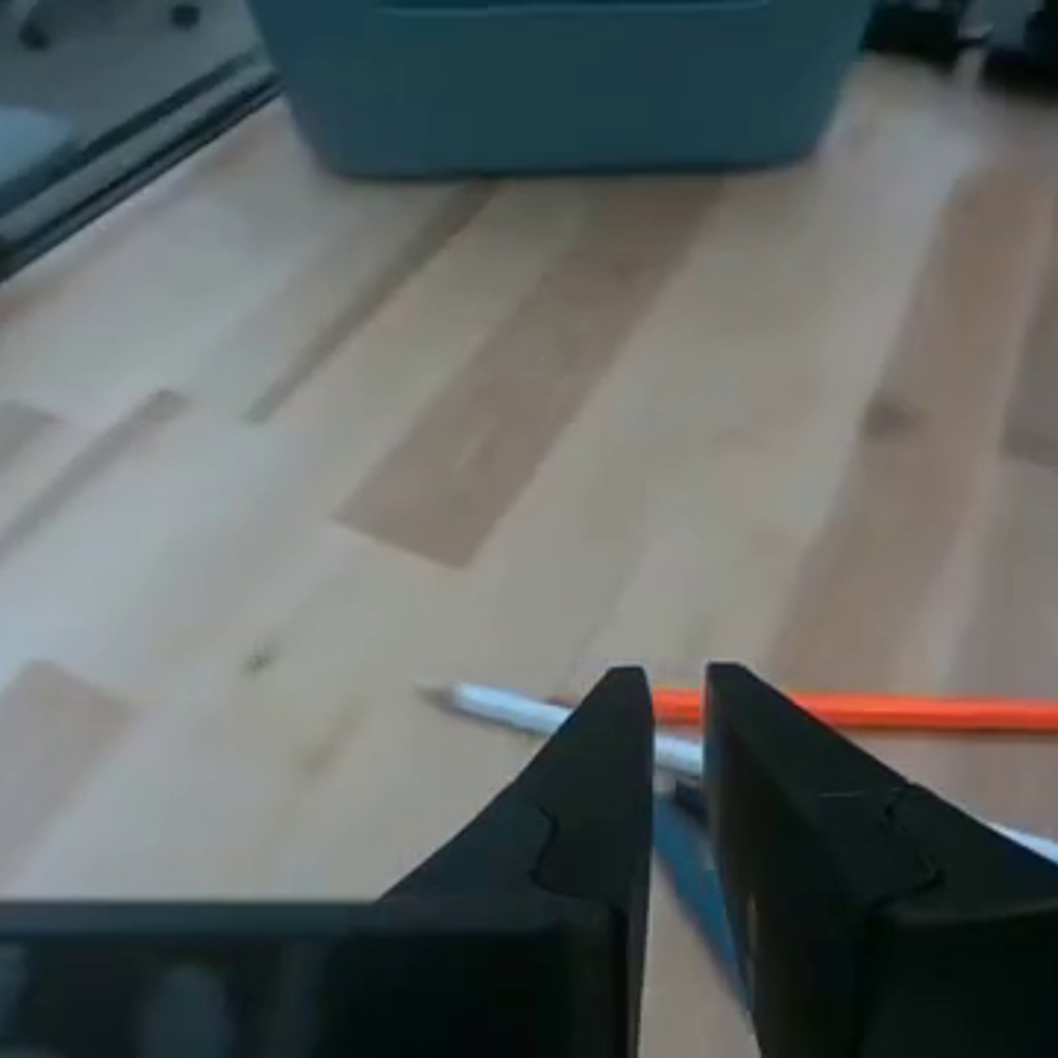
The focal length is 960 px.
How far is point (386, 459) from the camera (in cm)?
30.5
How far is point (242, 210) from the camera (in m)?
0.401
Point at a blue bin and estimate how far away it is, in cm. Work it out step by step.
Location: (568, 72)
Edge pixels: (280, 91), (839, 91)
Span in the image = 839 - 280 = 559 px
Actual span: about 23.2 cm
Distance from the camera = focal length * actual span / span in the image = 960 * 23.2 / 559 = 39.8 cm
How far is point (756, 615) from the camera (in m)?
0.266
